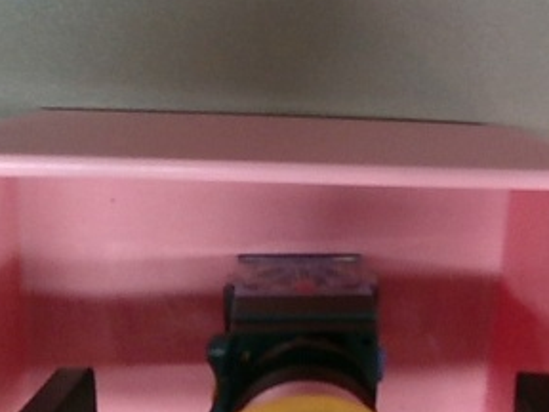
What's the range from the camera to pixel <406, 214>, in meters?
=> 0.195 meters
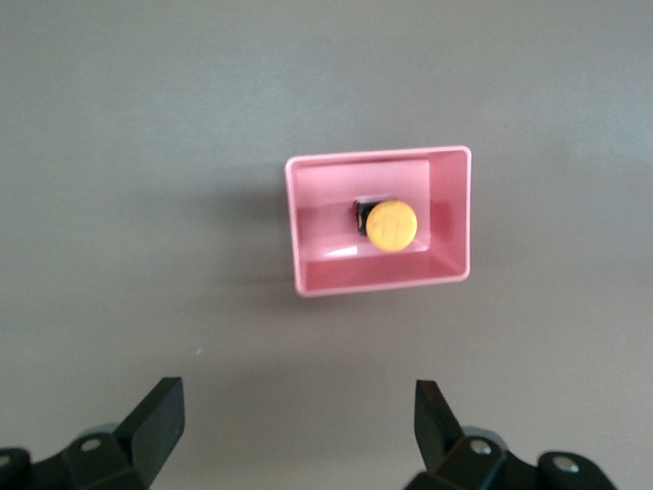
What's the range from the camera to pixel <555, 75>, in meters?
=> 0.370 meters
